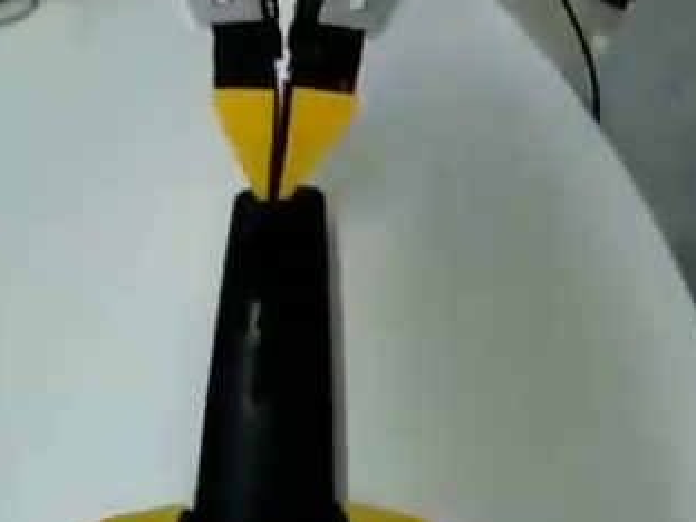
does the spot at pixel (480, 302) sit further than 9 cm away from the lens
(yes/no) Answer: Yes.
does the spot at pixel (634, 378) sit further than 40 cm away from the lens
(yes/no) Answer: No.
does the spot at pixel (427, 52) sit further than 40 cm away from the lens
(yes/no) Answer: No.
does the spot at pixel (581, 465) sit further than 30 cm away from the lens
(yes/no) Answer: No.
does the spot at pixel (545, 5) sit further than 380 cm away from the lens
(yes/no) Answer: No.
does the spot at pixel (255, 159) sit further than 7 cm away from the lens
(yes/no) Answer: Yes.
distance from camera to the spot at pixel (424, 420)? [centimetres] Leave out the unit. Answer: 15.1
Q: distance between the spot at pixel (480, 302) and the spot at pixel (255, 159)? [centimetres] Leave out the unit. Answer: 10.3
